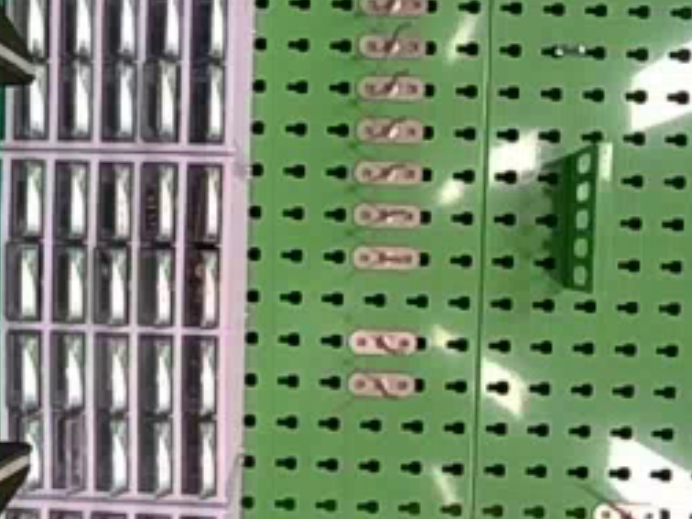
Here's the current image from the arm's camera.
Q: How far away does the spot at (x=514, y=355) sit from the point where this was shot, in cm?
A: I'd say 71.2 centimeters.
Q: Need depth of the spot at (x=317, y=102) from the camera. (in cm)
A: Roughly 69.8 centimeters.
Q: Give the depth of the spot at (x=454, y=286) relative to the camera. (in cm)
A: Its depth is about 70.9 centimeters.
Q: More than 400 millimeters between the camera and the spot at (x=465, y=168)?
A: yes
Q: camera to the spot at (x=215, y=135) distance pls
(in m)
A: Its depth is about 0.543 meters.
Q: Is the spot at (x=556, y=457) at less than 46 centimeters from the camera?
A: no
